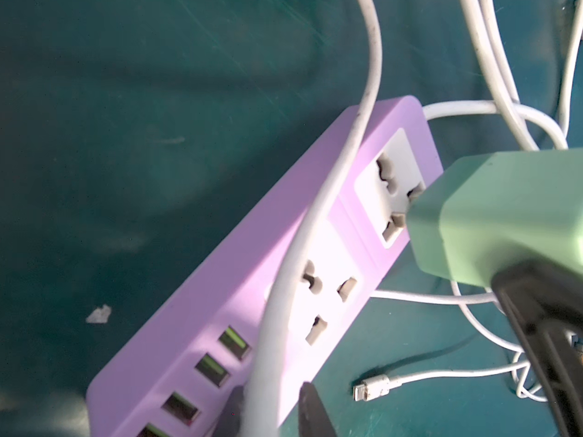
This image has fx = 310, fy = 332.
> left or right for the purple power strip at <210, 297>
Left.
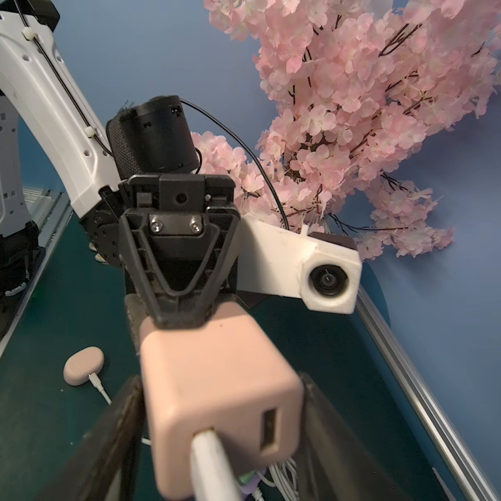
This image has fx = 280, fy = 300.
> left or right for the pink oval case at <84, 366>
Left.
